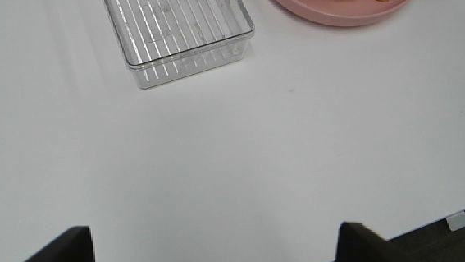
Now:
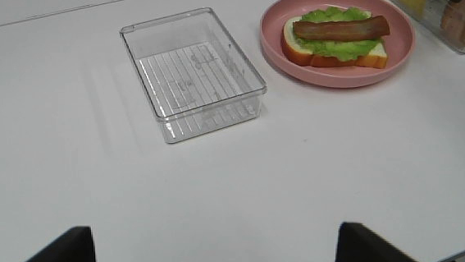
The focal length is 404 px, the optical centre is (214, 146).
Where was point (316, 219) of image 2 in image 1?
[296, 184]
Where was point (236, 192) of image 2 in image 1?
[215, 151]
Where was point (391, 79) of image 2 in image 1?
[394, 16]
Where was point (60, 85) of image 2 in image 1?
[11, 2]
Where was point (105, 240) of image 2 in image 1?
[74, 202]
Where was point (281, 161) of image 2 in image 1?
[265, 115]
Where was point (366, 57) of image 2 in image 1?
out of view
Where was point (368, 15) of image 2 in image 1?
out of view
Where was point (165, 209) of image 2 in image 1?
[138, 168]
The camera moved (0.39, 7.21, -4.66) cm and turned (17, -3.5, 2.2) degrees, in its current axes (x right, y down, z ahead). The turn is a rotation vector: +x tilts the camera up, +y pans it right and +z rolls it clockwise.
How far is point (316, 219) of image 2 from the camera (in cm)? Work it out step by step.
In image 1: (296, 184)
Lens distortion: small
Without the rotation = (296, 184) rotated by (-17, 3.5, -2.2) degrees = (334, 310)
Shift in y = 310 - 219 = 91 px
Pixels from centre = 310 - 146 = 164 px
Depth = (focal length * move down - pixels from centre * move ahead) / shift = (404 * 7.21 - 164 * (-4.66)) / 91 = (2912.84 - (-764.24)) / 91 = 3677.08 / 91 = 40.4 cm
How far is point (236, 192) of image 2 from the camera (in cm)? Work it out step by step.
In image 1: (215, 151)
Lens distortion: small
Without the rotation = (215, 151) rotated by (-17, 3.5, -2.2) degrees = (243, 275)
Shift in y = 275 - 192 = 83 px
Pixels from centre = 275 - 146 = 129 px
Depth = (focal length * move down - pixels from centre * move ahead) / shift = (404 * 7.21 - 129 * (-4.66)) / 83 = (2912.84 - (-601.14)) / 83 = 3513.98 / 83 = 42.3 cm
